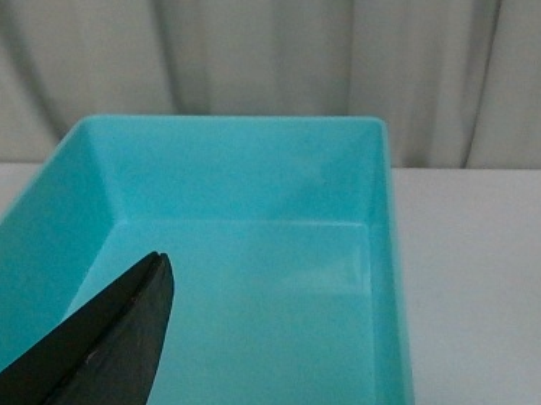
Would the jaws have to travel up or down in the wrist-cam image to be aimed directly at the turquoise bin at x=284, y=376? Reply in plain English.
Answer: Shift down, then it points at the turquoise bin.
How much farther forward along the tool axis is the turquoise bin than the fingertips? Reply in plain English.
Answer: Still 16.5cm.
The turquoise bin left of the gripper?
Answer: Yes
